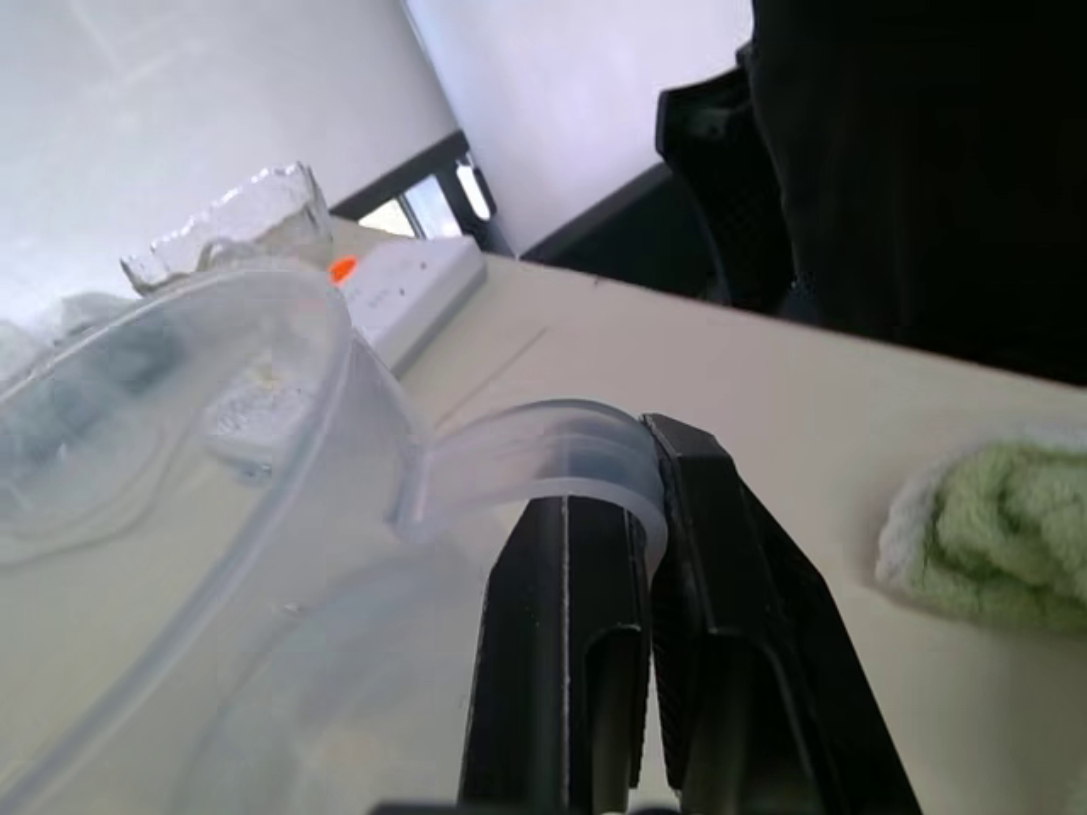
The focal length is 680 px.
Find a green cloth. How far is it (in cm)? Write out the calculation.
Position in the image: (1002, 528)
Edge pixels: (980, 447), (980, 623)
Apparent size = 623 - 447 = 176 px
Real size ≈ 4.2 cm
Distance from the camera = focal length * real size / apparent size = 680 * 4.2 / 176 = 16.2 cm
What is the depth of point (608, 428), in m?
0.080
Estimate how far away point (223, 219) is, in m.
0.514
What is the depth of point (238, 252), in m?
0.496
